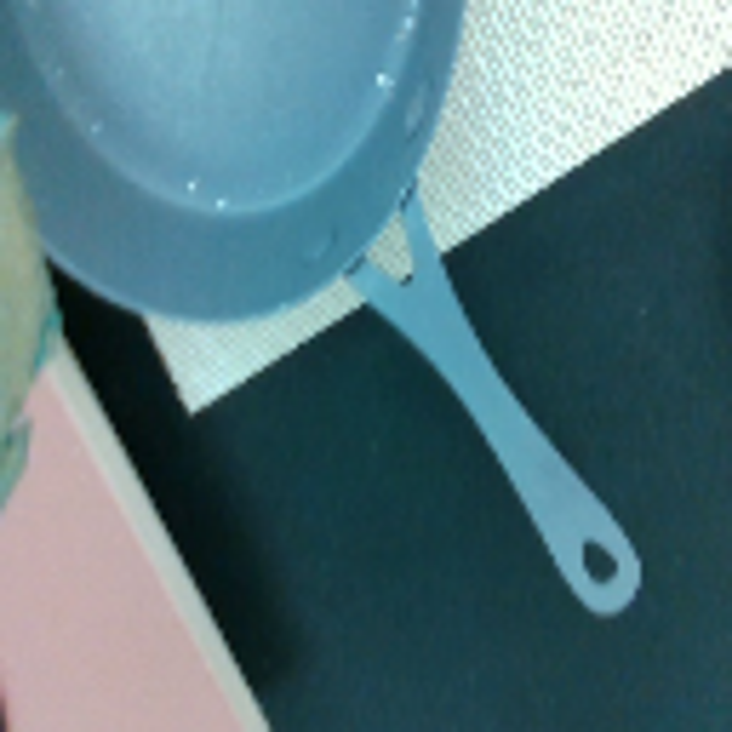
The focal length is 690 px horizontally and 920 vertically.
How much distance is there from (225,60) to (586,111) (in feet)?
0.31

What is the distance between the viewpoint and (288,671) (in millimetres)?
254

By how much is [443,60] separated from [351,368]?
0.262 ft

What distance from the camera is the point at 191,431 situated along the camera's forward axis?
0.22 metres

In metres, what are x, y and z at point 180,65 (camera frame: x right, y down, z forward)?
(-0.048, -0.060, 0.182)

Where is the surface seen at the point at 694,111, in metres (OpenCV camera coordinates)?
(0.089, -0.053, 0.189)

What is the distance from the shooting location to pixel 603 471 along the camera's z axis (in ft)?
0.74

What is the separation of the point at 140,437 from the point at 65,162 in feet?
0.24

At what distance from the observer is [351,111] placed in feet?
0.60

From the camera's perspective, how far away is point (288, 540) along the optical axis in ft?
0.77

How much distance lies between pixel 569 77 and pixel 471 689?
162 mm

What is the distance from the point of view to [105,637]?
0.22 meters

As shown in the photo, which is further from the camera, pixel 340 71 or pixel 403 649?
pixel 403 649

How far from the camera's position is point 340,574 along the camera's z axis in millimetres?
240

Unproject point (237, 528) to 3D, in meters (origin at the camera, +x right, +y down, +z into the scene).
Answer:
(-0.043, 0.039, 0.235)

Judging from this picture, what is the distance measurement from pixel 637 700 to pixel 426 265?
0.534 ft

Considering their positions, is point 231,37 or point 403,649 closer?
point 231,37

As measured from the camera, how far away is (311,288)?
164mm

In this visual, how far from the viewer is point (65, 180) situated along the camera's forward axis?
6.77 inches

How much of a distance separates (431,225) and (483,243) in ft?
0.05
